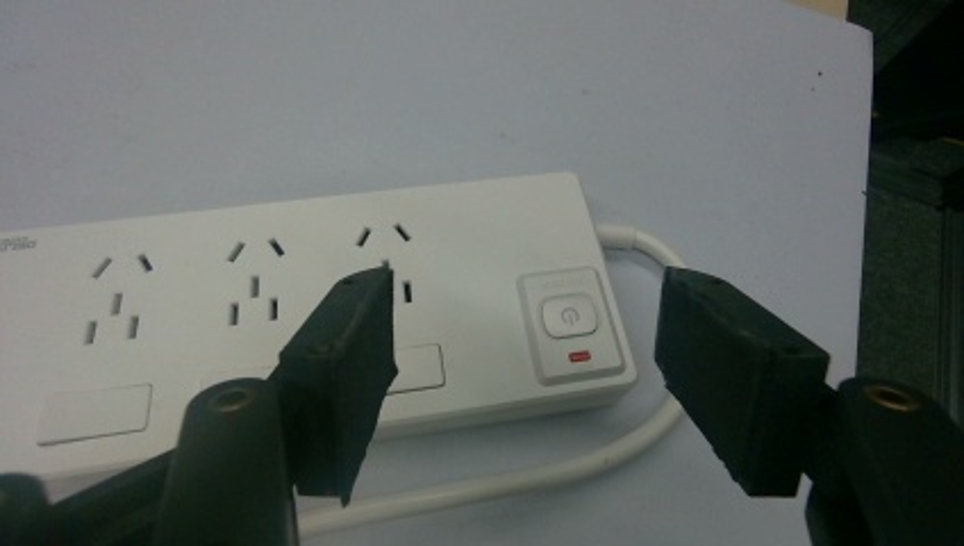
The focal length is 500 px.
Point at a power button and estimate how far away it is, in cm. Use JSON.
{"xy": [571, 321], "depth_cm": 16.3}
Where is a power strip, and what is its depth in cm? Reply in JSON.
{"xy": [155, 305], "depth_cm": 16.2}
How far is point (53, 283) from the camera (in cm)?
16.4
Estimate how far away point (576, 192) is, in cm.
19.0
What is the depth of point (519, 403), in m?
0.154
